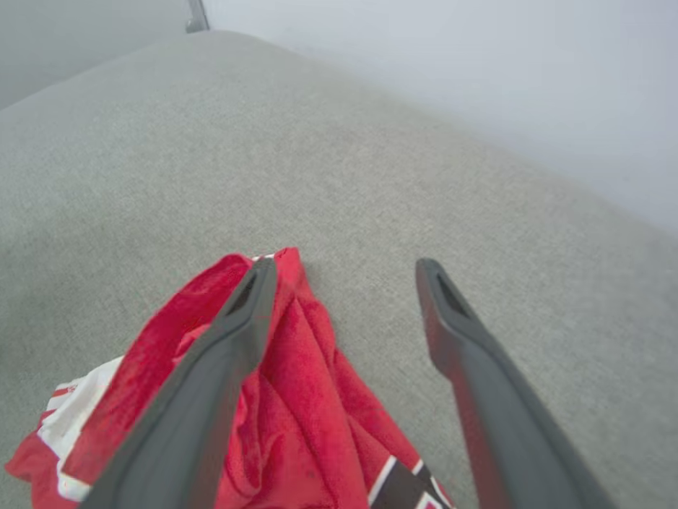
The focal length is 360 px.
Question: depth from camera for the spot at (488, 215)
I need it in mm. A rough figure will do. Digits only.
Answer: 282

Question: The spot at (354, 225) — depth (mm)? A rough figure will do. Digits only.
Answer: 275

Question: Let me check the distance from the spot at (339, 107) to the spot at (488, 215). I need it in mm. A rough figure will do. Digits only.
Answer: 211

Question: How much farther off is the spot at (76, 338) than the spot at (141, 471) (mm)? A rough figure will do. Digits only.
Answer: 184

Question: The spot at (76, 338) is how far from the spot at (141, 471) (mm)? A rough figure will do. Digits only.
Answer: 238

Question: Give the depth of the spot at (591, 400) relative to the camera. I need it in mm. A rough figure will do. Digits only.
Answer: 193

